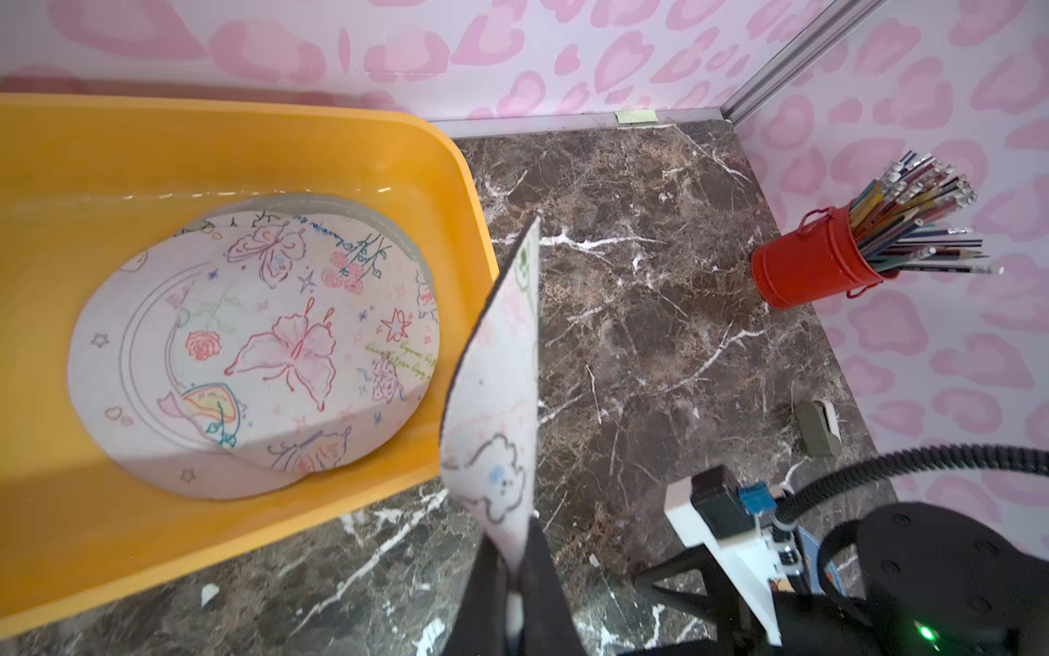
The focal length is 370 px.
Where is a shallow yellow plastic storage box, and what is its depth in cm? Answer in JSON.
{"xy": [115, 169], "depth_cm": 24.1}
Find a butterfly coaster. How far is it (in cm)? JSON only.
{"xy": [304, 351], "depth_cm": 26.7}
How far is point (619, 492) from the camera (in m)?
0.35
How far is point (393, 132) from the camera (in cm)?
28.6
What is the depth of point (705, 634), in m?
0.35
